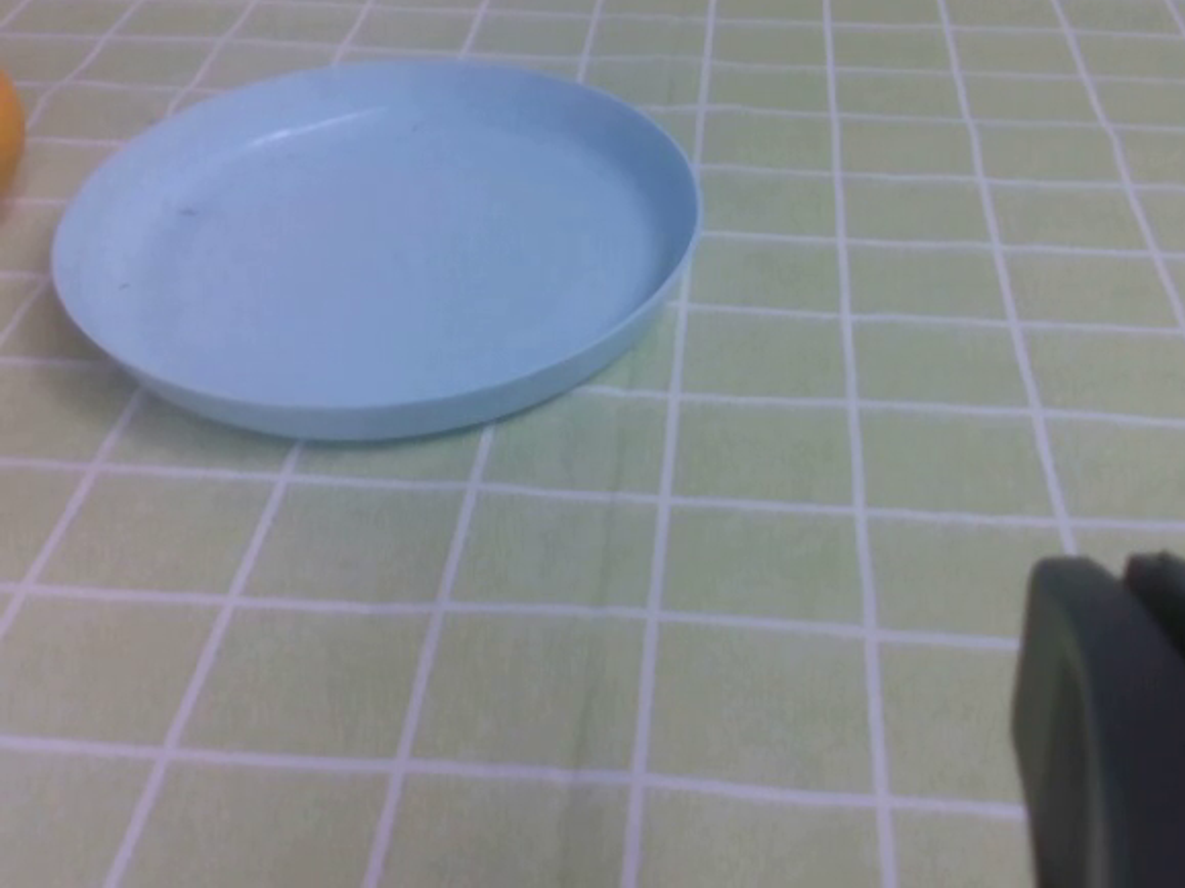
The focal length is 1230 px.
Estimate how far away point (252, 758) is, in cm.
25.0
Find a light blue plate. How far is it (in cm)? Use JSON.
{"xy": [371, 244], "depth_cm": 37.6}
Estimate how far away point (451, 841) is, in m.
0.238
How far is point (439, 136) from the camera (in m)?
0.419
